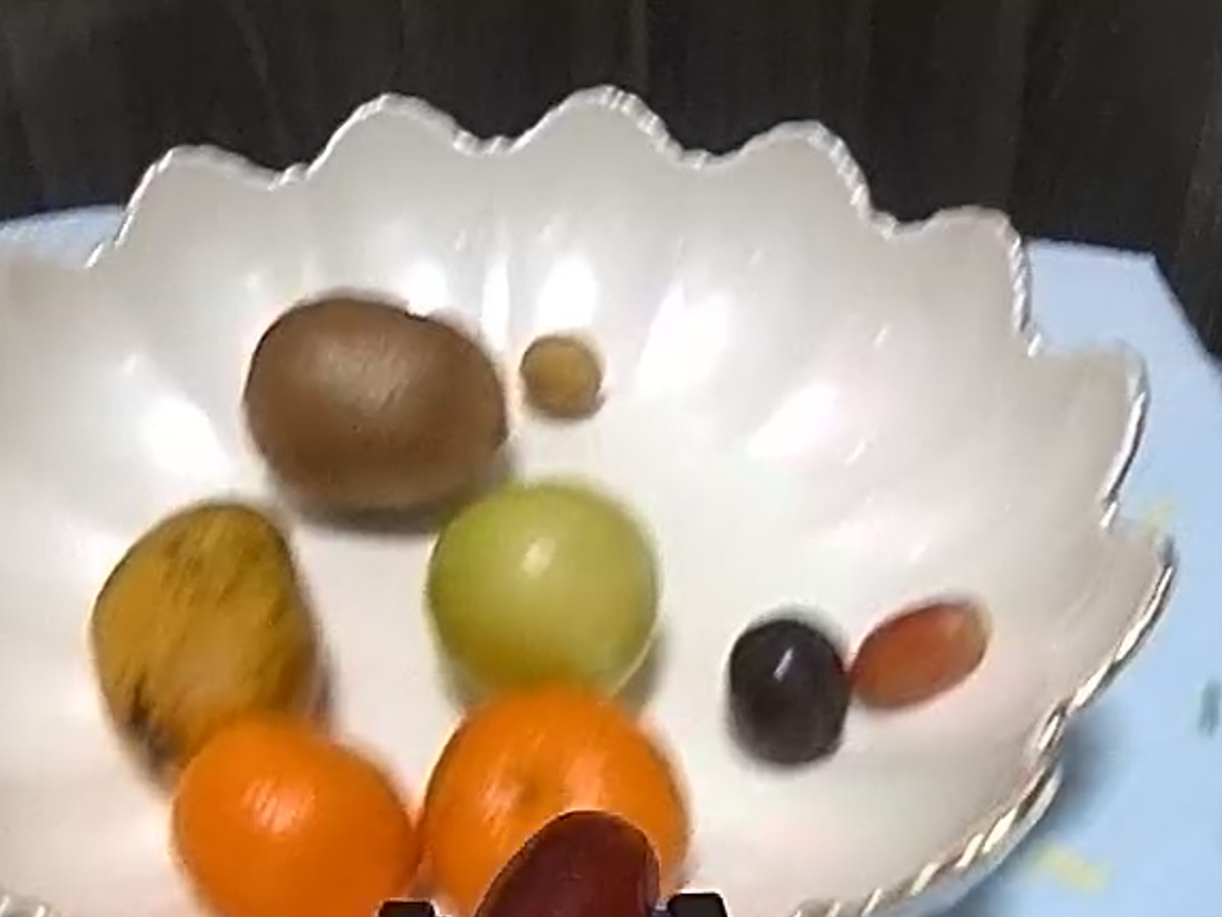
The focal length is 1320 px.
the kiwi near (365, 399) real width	61 mm.
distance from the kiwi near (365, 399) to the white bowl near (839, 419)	118 mm.
